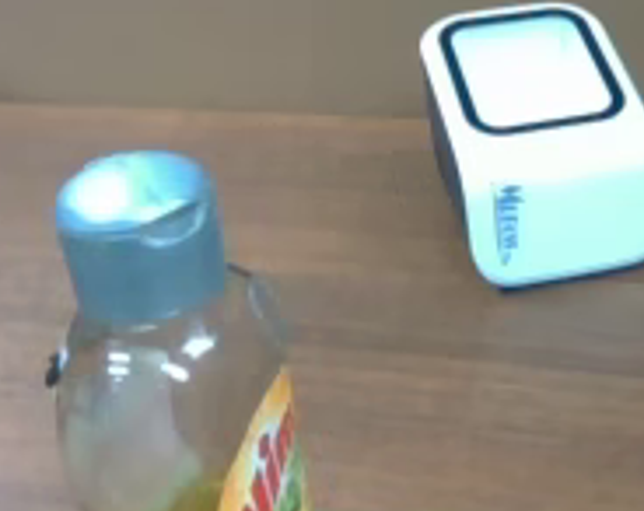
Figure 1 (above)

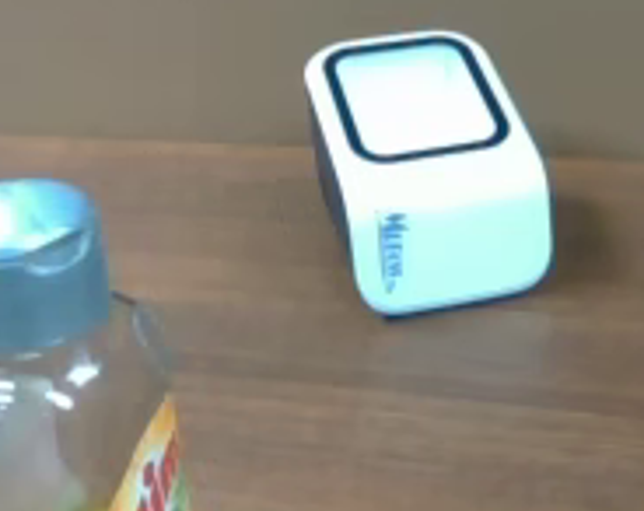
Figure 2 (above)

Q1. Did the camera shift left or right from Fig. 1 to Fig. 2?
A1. Right

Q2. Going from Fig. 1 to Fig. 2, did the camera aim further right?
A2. Yes

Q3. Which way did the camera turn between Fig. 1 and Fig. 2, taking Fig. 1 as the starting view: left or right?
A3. Right

